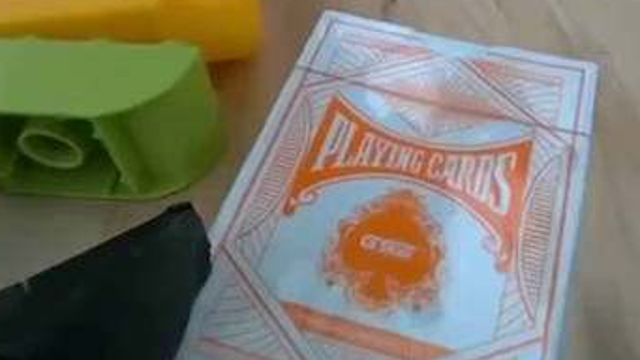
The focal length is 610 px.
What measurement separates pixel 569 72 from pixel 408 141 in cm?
4.7

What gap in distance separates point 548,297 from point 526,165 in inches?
1.11

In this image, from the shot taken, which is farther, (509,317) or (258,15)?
(258,15)

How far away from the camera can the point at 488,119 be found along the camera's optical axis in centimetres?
13.3

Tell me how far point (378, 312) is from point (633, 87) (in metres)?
0.094

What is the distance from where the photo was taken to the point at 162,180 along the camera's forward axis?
0.141 m

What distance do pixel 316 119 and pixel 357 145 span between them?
0.013 metres

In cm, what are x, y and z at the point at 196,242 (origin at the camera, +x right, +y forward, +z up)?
(-2.1, 10.9, -1.1)

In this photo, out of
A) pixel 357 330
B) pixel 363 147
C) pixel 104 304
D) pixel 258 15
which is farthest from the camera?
pixel 258 15

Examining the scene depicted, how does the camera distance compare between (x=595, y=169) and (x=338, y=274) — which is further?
(x=595, y=169)

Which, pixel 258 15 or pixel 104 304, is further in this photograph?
pixel 258 15

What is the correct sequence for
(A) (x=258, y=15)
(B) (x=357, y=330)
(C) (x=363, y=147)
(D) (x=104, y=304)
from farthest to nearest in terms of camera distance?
(A) (x=258, y=15) → (C) (x=363, y=147) → (B) (x=357, y=330) → (D) (x=104, y=304)

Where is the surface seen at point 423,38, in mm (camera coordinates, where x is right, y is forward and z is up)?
(26, 149, 35)

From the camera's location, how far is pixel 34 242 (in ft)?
0.462

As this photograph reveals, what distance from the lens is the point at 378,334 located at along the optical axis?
111 millimetres

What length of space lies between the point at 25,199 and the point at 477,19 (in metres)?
0.125

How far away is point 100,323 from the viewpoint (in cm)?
7.9

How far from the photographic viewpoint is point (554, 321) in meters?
0.113

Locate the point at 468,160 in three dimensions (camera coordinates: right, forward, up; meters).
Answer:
(0.032, 0.127, 0.004)

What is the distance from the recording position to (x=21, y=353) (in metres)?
0.065

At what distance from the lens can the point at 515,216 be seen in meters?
0.122

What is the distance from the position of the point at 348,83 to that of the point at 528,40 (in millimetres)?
57

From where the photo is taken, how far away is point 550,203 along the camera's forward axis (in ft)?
0.407
